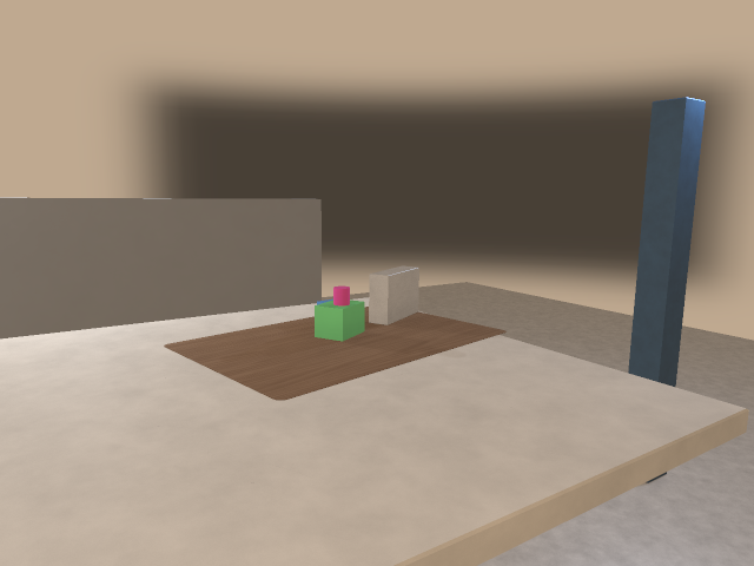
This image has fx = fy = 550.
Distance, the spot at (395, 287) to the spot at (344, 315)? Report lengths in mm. 152mm
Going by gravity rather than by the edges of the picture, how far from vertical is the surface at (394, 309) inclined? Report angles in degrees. 0°
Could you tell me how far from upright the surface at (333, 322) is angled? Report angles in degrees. 0°
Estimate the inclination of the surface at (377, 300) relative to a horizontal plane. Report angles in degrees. 90°
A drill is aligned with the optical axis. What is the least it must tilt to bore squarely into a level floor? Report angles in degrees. 81°
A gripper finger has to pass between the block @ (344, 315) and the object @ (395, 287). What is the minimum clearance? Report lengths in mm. 58mm
